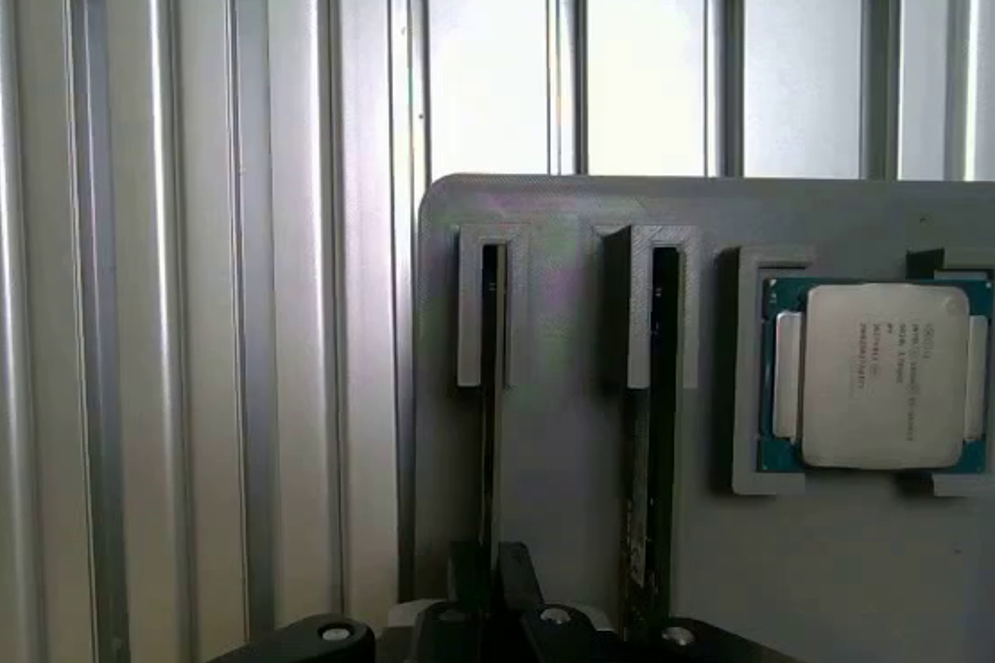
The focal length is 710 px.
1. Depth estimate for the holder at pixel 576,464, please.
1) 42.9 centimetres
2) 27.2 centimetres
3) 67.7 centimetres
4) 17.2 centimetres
4
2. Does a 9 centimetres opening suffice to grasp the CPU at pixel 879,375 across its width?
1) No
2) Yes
2
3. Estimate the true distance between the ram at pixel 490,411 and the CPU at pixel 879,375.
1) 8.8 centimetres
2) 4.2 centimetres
1
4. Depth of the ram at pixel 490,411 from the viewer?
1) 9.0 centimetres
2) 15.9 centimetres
2
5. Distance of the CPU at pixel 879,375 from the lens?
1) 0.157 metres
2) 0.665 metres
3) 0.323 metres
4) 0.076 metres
1
